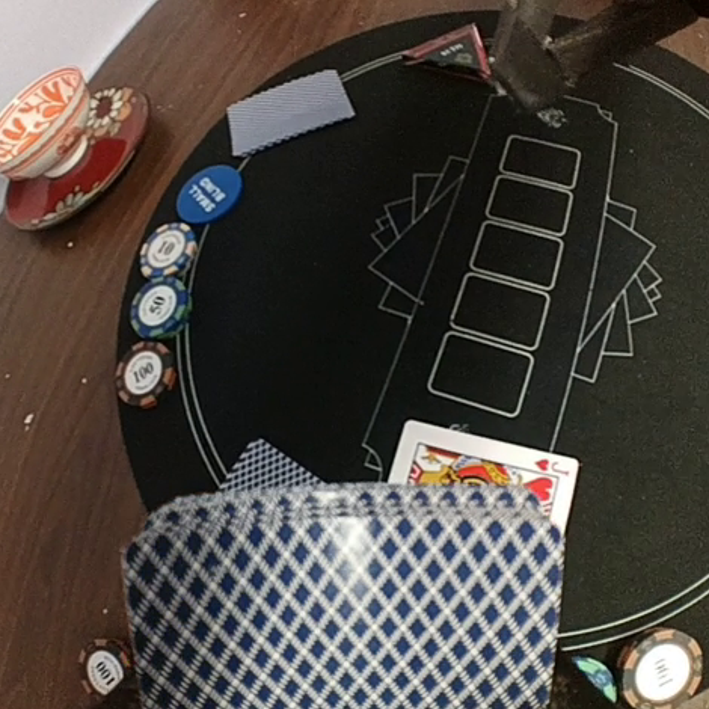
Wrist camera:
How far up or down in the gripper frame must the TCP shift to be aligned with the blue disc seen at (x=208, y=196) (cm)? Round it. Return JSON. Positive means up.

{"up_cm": 6}

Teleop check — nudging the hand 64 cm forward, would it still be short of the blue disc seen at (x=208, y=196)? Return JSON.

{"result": false}

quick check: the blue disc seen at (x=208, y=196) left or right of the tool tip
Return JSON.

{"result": "left"}

